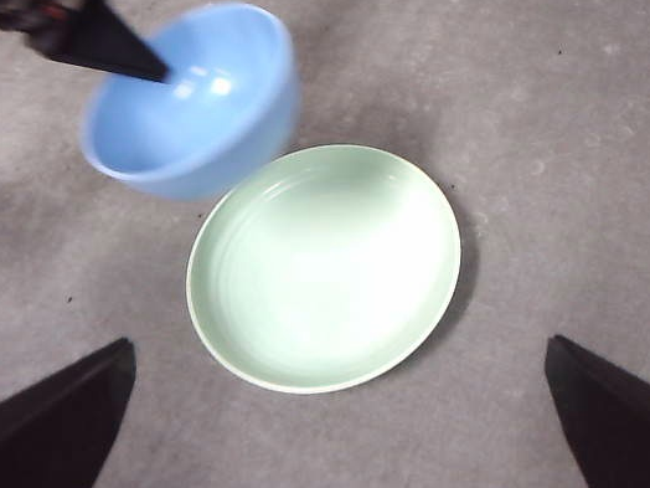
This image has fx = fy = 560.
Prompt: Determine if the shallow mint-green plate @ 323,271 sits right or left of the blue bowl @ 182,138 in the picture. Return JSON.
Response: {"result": "right"}

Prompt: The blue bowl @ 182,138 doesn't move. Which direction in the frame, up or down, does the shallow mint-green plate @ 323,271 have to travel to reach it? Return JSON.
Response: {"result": "up"}

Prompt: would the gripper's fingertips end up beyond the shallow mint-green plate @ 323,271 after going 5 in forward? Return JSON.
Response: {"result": false}

